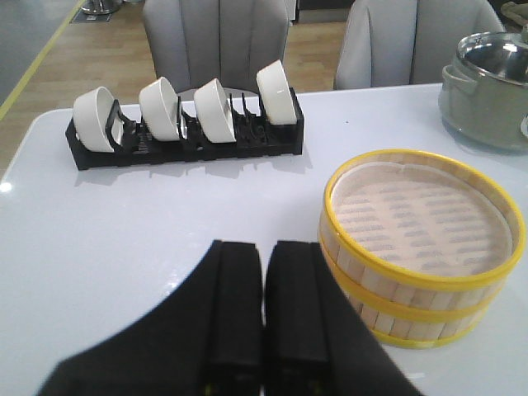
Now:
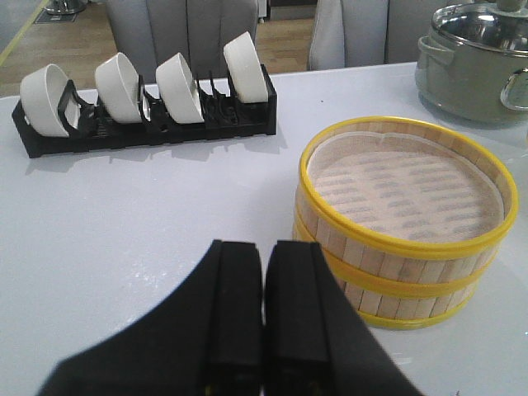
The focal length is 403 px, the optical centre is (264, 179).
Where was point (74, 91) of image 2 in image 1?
[119, 110]
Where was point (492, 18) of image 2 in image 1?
[515, 49]
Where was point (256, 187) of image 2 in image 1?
[282, 206]
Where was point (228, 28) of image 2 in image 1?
[258, 40]
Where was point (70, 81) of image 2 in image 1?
[116, 101]
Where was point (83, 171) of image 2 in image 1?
[126, 184]
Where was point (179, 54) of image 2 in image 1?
[215, 80]
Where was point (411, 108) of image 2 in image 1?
[433, 131]
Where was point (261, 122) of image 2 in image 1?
[289, 143]
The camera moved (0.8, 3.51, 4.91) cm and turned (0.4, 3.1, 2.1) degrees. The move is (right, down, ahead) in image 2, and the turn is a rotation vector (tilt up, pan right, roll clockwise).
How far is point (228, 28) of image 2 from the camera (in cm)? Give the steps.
Same point in image 1: (258, 40)
Lens distortion: small
Corrected for the turn = (258, 40) rotated by (-0.4, -3.1, -2.1) degrees = (231, 43)
Shift in y = 43 - 28 = 15 px
Pixels from centre = 43 - 179 = -136 px
Depth = (focal length × move down - pixels from centre × move ahead) / shift = (403 × 3.51 - (-136) × 4.91) / 15 = (1414.53 - (-667.76)) / 15 = 2082.29 / 15 = 138.8 cm
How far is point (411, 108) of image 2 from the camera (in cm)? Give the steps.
Same point in image 1: (433, 131)
Lens distortion: small
Corrected for the turn = (433, 131) rotated by (-0.4, -3.1, -2.1) degrees = (406, 129)
Shift in y = 129 - 108 = 21 px
Pixels from centre = 129 - 179 = -50 px
Depth = (focal length × move down - pixels from centre × move ahead) / shift = (403 × 3.51 - (-50) × 4.91) / 21 = (1414.53 - (-245.5)) / 21 = 1660.03 / 21 = 79.0 cm
